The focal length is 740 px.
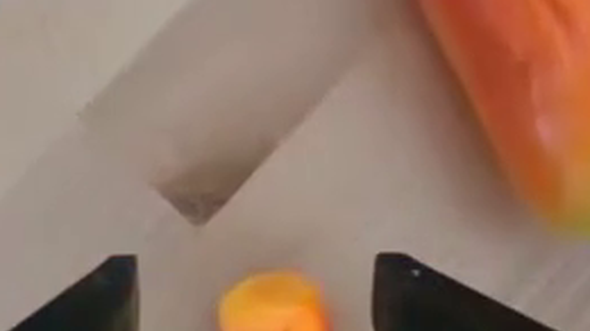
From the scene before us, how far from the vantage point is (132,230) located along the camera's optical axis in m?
0.197

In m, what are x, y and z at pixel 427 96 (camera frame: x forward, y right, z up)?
(0.208, 0.035, 0.019)

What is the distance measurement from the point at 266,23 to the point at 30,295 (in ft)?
0.330

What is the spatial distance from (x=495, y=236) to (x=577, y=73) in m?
0.056

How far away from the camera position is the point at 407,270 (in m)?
0.101

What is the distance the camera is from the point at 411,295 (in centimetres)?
9.4

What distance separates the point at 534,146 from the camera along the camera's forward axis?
0.557 ft

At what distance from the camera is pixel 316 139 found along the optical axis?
204 mm

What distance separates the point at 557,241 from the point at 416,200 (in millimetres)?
37

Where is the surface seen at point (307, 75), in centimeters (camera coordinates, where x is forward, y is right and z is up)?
(20.7, 0.3, 2.5)

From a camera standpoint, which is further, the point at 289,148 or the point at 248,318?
the point at 289,148

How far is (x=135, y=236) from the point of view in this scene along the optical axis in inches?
7.75

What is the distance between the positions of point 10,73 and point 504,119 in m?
0.133

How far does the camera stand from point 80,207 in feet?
0.646

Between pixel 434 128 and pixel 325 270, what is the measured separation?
1.93 inches

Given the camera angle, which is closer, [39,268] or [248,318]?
[248,318]

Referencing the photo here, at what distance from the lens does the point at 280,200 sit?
20.1 centimetres

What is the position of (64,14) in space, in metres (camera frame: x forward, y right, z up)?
(0.206, -0.067, 0.044)

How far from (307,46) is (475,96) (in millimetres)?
49

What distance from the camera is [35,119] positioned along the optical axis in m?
0.200

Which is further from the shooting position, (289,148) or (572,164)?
(289,148)
